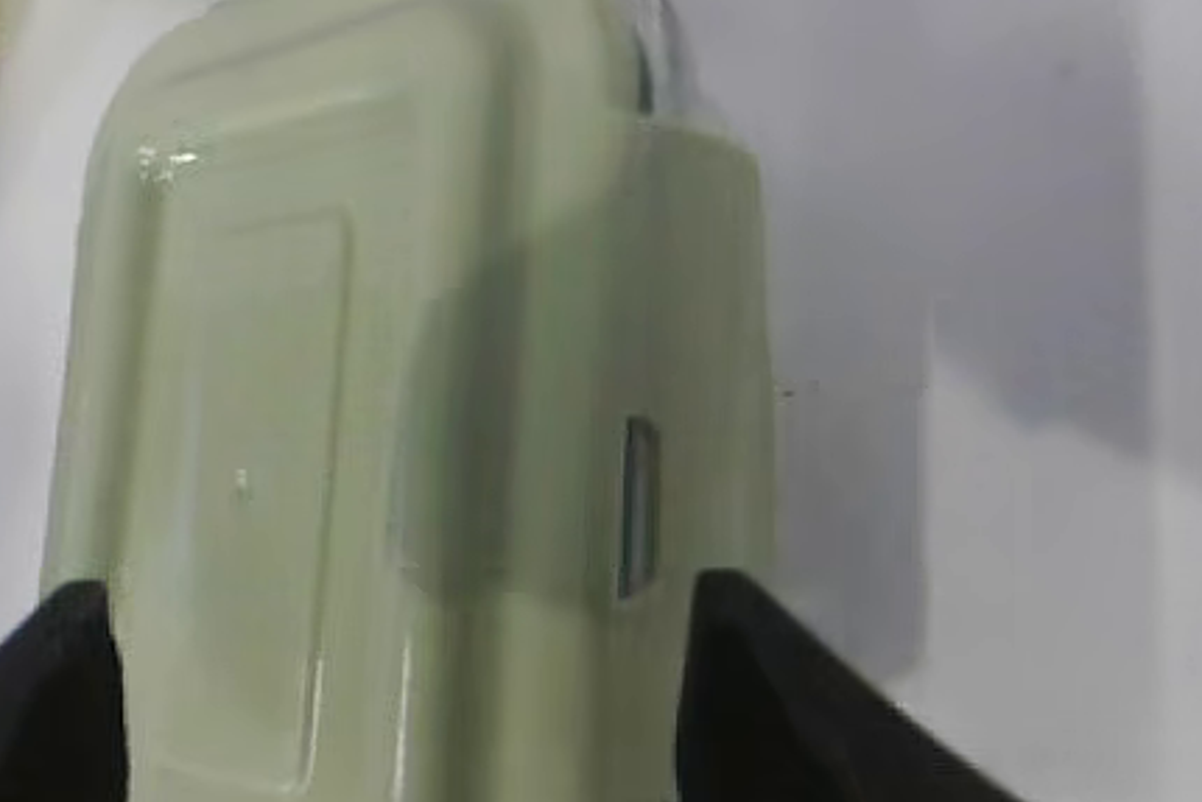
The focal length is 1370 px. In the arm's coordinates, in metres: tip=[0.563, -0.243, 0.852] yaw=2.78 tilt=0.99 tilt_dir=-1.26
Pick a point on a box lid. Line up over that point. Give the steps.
Box lid: pixel (398, 574)
Where the gripper would land: (546, 681)
Gap right in the image ≈ -0.016 m
Gap up in the image ≈ 0.012 m
Image right, in the arm's axes = (cos(yaw), sin(yaw)) = (cos(2.78), sin(2.78)) = (-0.935, 0.354)
Image up, in the arm's axes = (-sin(yaw), cos(yaw)) = (-0.354, -0.935)
Move = gap right × image right + gap up × image up = -0.016 × (-0.935, 0.354) + 0.012 × (-0.354, -0.935) = (0.011, -0.017) m
New position = tip + move = (0.563, -0.243) + (0.011, -0.017) = (0.574, -0.260) m
Length of the move = √(0.011² + (-0.017)²) = 0.02025 m
Lined up already (within 0.02 m)? 0.02025 ≥ 0.02, so no
